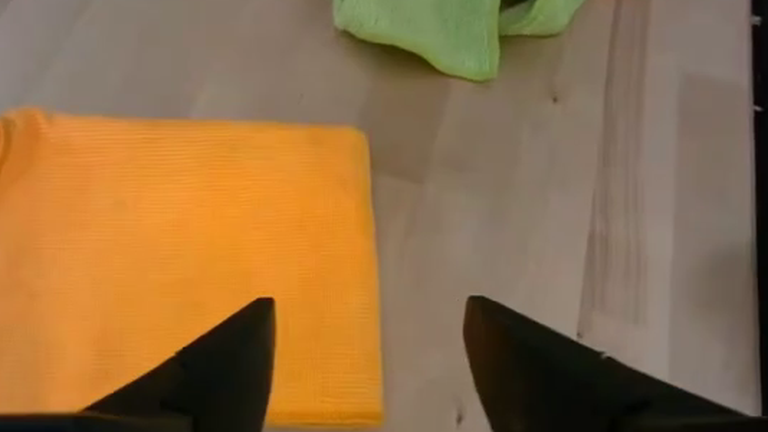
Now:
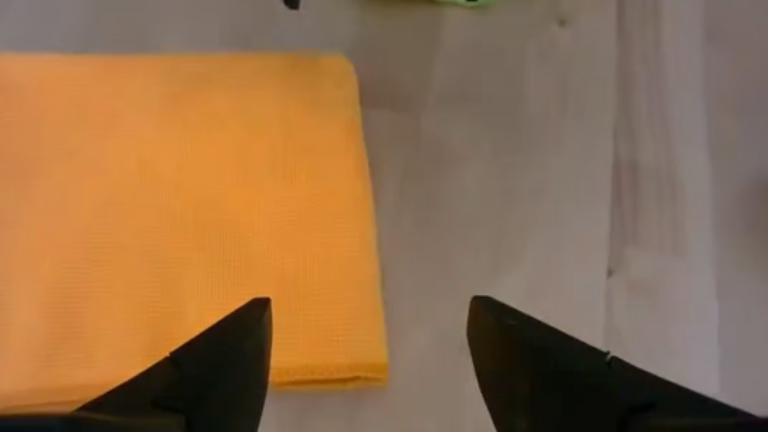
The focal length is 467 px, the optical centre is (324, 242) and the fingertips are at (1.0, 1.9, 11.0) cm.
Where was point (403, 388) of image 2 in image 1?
out of view
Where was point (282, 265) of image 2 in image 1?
[296, 316]
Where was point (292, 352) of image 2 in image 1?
[299, 396]
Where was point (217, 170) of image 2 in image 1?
[242, 227]
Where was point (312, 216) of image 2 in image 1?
[324, 273]
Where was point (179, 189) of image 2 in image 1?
[208, 243]
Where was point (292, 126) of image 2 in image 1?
[310, 192]
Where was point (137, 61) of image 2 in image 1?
[174, 124]
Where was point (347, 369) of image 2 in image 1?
[346, 415]
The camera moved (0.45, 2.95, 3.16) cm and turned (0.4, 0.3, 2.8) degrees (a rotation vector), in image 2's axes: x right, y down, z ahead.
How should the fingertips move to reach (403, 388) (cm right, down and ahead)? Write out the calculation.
Same point in image 1: out of view, so can't triangulate
Depth by eye ~ 18.4 cm
Right of the camera = (x - centre x) * depth / focal length = (403 - 324) * 18.4 / 467 = 3.1 cm
Down from the camera = (y - centre y) * depth / focal length = (388 - 242) * 18.4 / 467 = 5.8 cm
From the fingertips = (right, down, depth) - fingertips = (3.1, 5.8, 18.4) - (1.0, 1.9, 11.0) = (2.1, 3.9, 7.4) cm
Would closing now pinch that exact spot? no
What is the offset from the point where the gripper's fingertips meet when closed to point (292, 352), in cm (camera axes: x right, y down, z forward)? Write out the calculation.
Same point in image 1: (299, 396)
Lens distortion: small
With the camera's turn undone = (299, 396) rotated by (-0.4, -0.3, -2.8) degrees = (304, 401)
Parallax in y = 401 - 352 = 49 px
Pixels from centre = 401 - 242 = 159 px
Depth = (focal length * move down - pixels from centre * move ahead) / parallax = (467 * 2.95 - 159 * 3.16) / 49 = (1377.65 - 502.44) / 49 = 875.21 / 49 = 17.9 cm
Right of the camera = (x - centre x) * depth / focal length = (292 - 324) * 17.9 / 467 = -1.2 cm
Down from the camera = (y - centre y) * depth / focal length = (352 - 242) * 17.9 / 467 = 4.2 cm
From the fingertips = (right, down, depth) - fingertips = (-1.2, 4.2, 17.9) - (1.0, 1.9, 11.0) = (-2.2, 2.3, 6.9) cm
Would closing now pinch that exact spot? no
